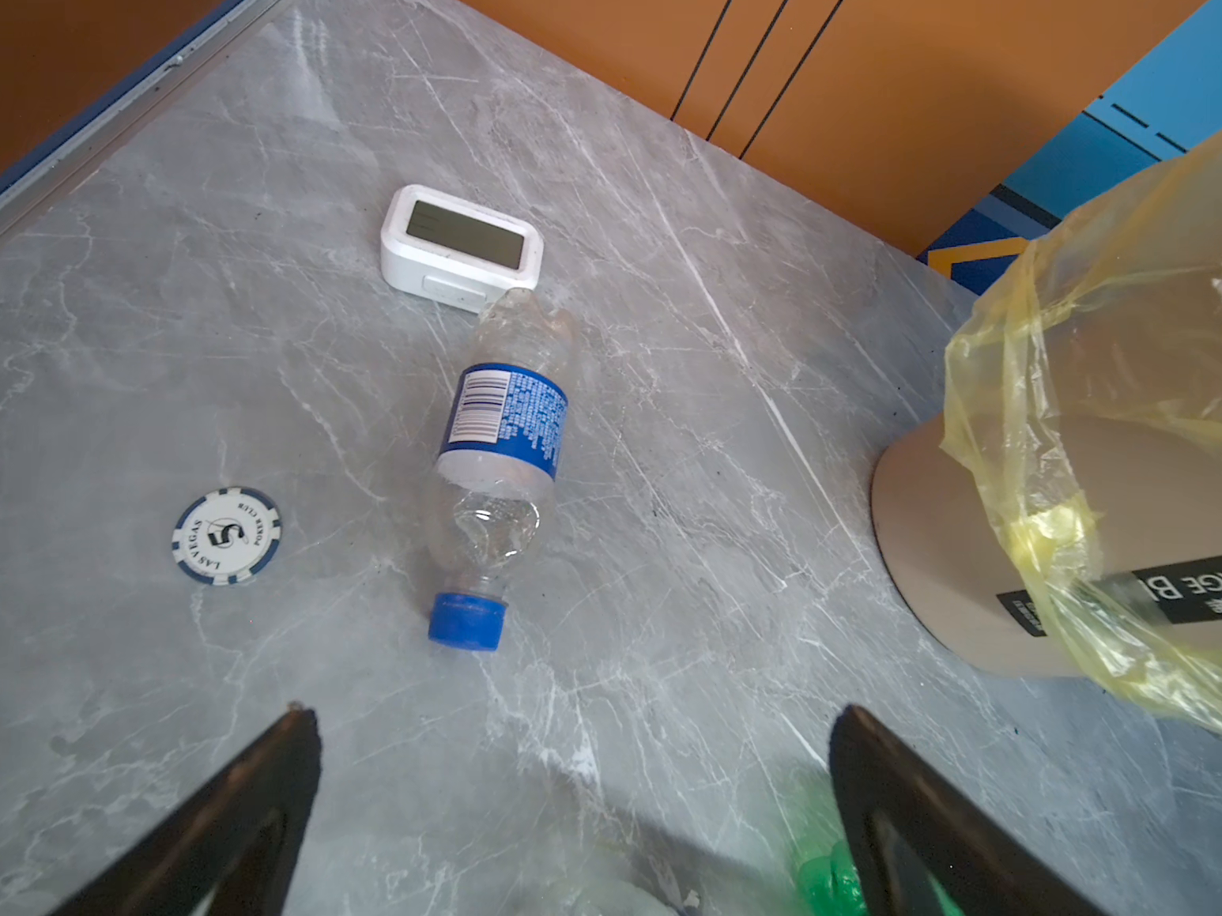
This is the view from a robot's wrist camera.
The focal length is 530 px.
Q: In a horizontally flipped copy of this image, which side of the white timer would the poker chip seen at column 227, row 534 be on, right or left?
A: right
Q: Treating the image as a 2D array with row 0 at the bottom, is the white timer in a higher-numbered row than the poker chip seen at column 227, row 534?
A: yes
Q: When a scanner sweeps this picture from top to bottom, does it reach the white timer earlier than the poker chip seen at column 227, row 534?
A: yes
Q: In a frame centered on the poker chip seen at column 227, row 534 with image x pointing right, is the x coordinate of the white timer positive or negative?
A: positive
